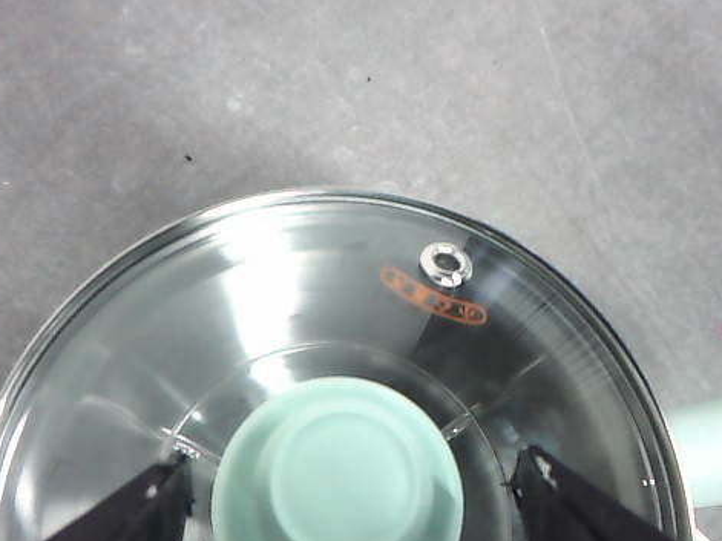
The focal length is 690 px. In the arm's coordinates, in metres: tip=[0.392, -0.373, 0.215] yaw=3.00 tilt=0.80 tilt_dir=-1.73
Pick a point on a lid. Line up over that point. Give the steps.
Lid: at (259, 296)
Spot straight below the gripper: (360, 471)
Gap right in the picture ≈ -0.023 m
Gap up in the picture ≈ 0.051 m
Picture right, in the arm's axes = (cos(yaw), sin(yaw)) = (cos(3.00), sin(3.00)) = (-0.990, 0.141)
Picture up, in the arm's axes = (-sin(yaw), cos(yaw)) = (-0.141, -0.990)
Move = gap right × picture right + gap up × picture up = -0.023 × (-0.990, 0.141) + 0.051 × (-0.141, -0.990) = (0.016, -0.054) m
Target = tip + move = (0.392, -0.373) + (0.016, -0.054) = (0.408, -0.427) m
Distance to move = √(0.016² + (-0.054)²) = 0.056 m
Already lined up (within 0.02 m)? 0.056 ≥ 0.02, so no
